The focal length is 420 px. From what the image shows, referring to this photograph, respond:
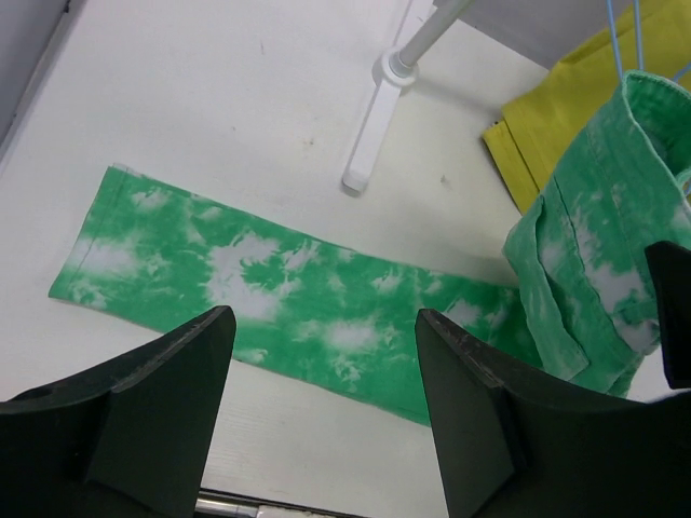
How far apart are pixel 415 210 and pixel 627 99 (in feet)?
0.969

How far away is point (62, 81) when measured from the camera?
0.448 metres

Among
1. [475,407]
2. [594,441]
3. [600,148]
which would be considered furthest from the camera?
[600,148]

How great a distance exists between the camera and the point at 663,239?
24.5 cm

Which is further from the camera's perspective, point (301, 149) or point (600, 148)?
point (301, 149)

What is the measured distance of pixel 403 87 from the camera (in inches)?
21.97

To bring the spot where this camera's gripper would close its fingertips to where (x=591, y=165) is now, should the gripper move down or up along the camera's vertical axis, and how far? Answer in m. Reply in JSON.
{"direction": "up", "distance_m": 0.087}

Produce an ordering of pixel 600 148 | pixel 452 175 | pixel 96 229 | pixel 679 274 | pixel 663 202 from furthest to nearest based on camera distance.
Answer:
pixel 452 175 > pixel 96 229 > pixel 600 148 > pixel 663 202 > pixel 679 274

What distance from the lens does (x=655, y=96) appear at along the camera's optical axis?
28.6 centimetres

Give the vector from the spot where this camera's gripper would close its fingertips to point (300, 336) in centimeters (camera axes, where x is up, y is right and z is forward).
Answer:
(-6.4, -4.1, 33.7)

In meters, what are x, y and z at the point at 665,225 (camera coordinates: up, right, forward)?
(0.024, 0.190, 0.244)

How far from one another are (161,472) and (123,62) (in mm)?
511

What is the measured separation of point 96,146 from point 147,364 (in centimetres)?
44.8

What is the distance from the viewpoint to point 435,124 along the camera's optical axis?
23.24 inches

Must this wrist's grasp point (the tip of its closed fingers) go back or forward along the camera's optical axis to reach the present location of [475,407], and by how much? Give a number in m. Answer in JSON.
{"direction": "back", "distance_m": 0.064}

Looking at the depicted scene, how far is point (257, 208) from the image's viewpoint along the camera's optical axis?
49.6 cm

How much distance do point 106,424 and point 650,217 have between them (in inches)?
11.64

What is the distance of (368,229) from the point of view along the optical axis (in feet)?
1.763

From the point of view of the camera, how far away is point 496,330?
56.2 cm

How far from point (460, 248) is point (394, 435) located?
25.8 cm

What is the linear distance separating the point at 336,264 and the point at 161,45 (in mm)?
327

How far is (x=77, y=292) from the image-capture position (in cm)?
42.7

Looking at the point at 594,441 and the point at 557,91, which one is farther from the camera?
the point at 557,91

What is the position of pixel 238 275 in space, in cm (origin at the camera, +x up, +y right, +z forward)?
(-1.1, -11.7, 47.8)

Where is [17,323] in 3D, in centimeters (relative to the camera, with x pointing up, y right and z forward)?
(-5.6, -31.7, 40.8)

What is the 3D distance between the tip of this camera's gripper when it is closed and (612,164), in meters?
0.238
